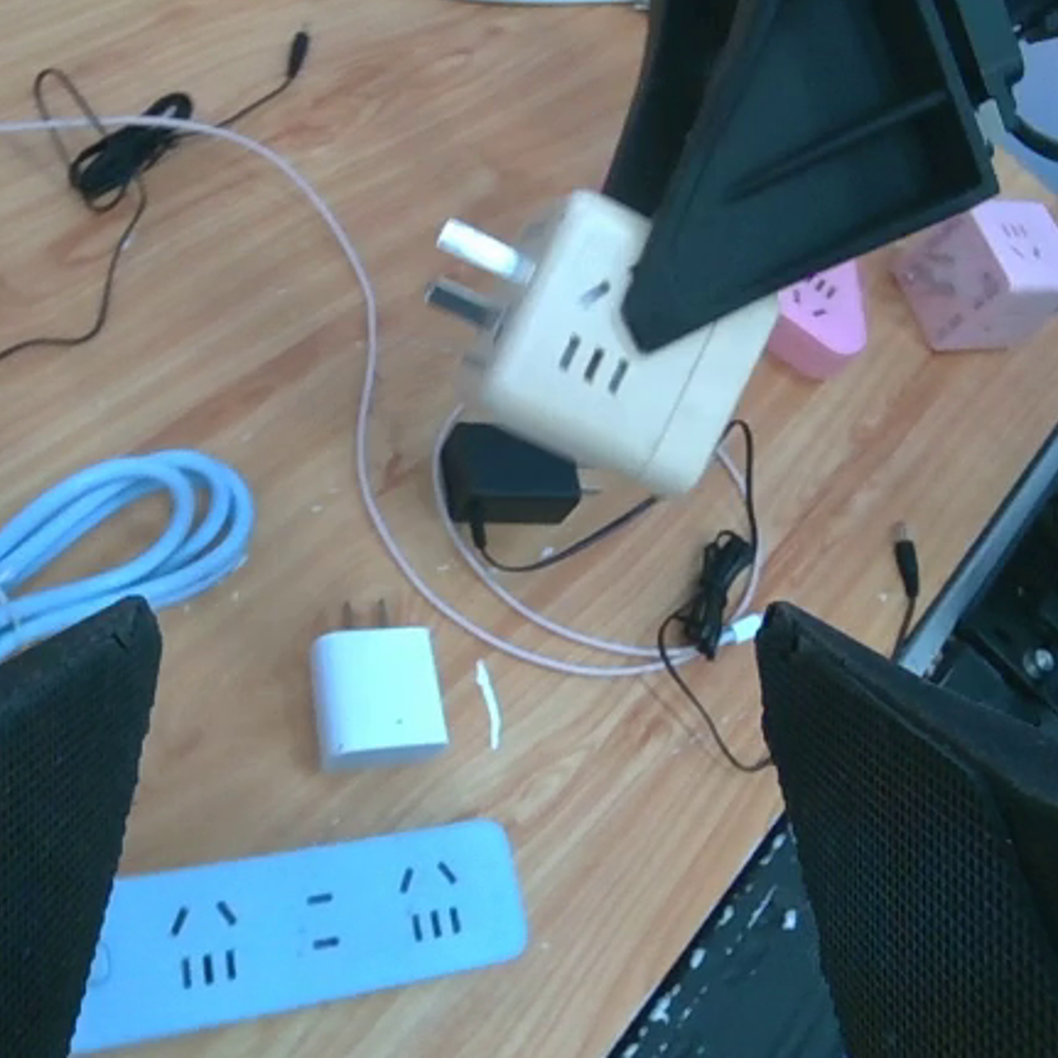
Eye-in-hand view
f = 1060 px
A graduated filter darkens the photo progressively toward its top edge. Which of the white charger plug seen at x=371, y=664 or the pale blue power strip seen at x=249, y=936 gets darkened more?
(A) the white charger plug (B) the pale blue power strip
A
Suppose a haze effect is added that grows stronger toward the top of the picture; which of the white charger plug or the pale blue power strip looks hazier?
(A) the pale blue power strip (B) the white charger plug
B
